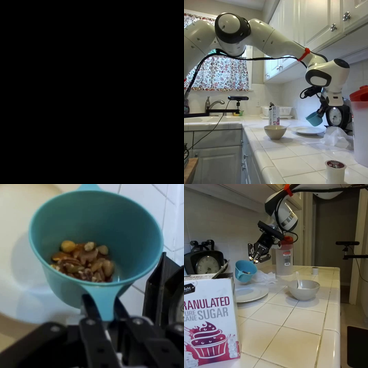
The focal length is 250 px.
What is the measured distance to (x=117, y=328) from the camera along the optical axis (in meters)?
0.144

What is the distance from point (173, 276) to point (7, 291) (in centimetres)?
23.8

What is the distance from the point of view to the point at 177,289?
0.367 metres

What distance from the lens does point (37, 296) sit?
0.266 m

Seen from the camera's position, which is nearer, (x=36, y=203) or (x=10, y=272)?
(x=10, y=272)

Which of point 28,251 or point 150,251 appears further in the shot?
point 28,251

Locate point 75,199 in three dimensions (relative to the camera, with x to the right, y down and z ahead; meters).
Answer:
(-0.014, -0.063, 0.207)

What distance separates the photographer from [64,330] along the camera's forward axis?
0.386ft

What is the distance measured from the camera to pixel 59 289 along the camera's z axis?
180 mm

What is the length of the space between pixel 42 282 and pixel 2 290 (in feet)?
0.176

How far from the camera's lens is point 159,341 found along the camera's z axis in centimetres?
10.8

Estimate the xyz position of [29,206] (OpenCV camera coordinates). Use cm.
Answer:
(-7.5, -8.5, 30.0)

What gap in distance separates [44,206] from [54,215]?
0.015 metres

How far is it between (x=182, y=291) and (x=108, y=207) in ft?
0.651

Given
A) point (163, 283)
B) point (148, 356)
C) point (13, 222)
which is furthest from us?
point (163, 283)

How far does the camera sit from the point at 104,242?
0.236 m

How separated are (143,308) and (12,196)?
0.810 feet

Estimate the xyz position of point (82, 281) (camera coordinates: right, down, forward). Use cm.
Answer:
(-0.7, 0.4, 15.9)

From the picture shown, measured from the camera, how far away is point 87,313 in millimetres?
144

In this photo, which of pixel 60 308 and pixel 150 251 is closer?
pixel 150 251

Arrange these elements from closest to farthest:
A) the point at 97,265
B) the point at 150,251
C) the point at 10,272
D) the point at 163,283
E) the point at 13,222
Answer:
the point at 150,251 < the point at 97,265 < the point at 10,272 < the point at 13,222 < the point at 163,283

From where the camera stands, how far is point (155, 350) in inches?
3.97

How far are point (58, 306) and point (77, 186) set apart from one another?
0.571 ft
